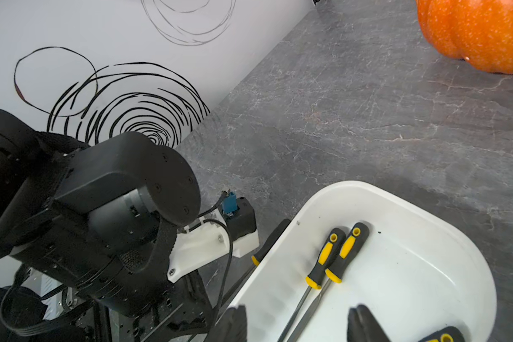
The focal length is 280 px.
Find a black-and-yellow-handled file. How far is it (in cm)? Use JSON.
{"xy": [358, 235], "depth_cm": 28.4}
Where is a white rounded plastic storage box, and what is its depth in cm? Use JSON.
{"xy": [417, 274], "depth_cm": 25.4}
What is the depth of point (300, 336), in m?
0.27
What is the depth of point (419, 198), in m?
0.30
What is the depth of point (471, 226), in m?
0.26
